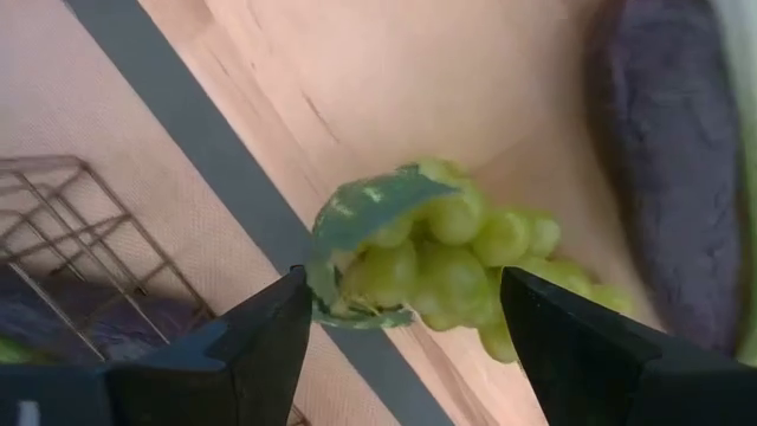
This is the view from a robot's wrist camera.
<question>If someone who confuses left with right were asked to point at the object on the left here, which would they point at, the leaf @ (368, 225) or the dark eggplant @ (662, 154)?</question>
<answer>the dark eggplant</answer>
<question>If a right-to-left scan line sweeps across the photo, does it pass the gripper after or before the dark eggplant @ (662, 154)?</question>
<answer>after</answer>
